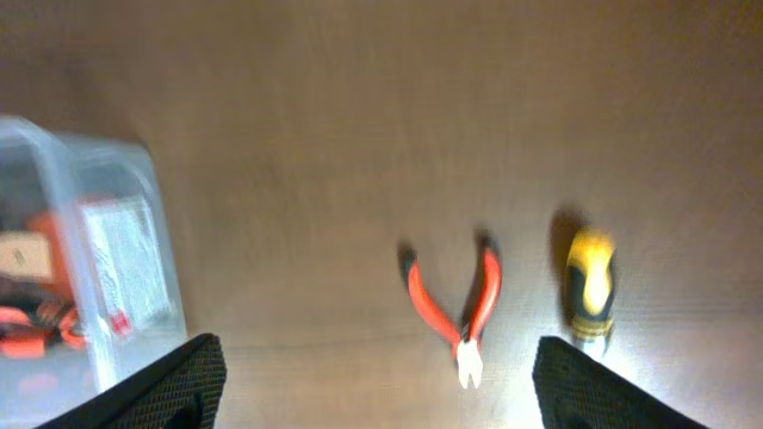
<question>Find a screwdriver. Give the pixel, then the depth in inches.</question>
<answer>(590, 286), 10 inches</answer>
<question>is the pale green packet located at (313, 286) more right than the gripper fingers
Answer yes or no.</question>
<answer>I can't spot any pale green packet.</answer>
<question>Give the pixel coordinates of the pliers.</question>
<answer>(487, 294)</answer>
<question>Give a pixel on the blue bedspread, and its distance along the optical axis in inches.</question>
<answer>I don't see a blue bedspread.</answer>
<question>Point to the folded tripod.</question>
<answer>I can't spot any folded tripod.</answer>
